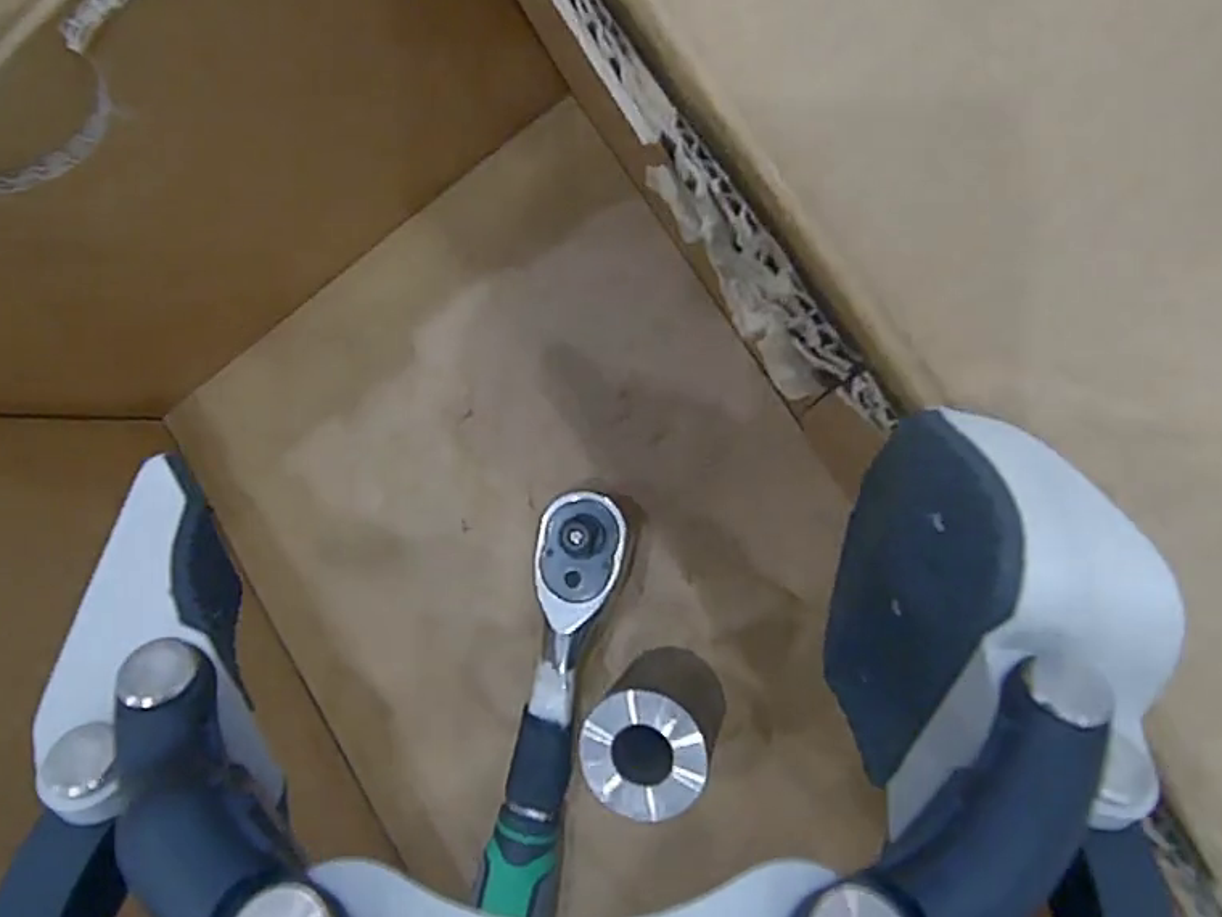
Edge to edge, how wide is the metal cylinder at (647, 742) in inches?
2.1 inches
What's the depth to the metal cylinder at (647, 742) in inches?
9.9 inches
